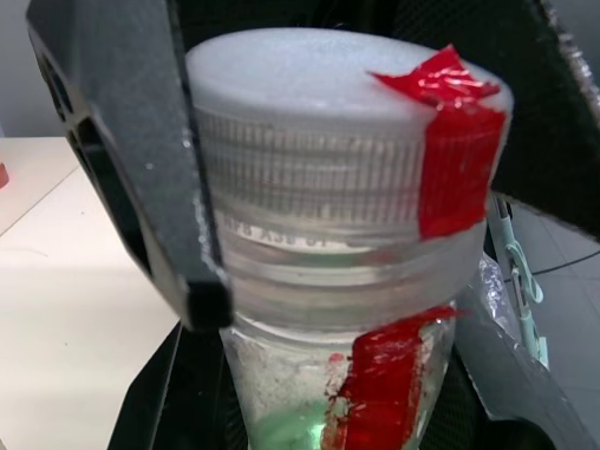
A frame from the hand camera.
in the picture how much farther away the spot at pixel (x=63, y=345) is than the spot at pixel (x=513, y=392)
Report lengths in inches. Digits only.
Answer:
9.5
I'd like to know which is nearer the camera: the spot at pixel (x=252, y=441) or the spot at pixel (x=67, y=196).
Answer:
spot at pixel (x=252, y=441)
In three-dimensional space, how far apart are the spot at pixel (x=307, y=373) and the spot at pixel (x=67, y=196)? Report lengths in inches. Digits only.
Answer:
19.7
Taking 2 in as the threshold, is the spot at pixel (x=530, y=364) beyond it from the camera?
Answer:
yep
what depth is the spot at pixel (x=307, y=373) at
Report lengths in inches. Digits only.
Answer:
2.2
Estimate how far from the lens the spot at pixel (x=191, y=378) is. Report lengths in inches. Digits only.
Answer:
2.4
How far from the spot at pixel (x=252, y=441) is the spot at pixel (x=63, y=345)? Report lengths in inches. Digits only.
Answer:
11.0
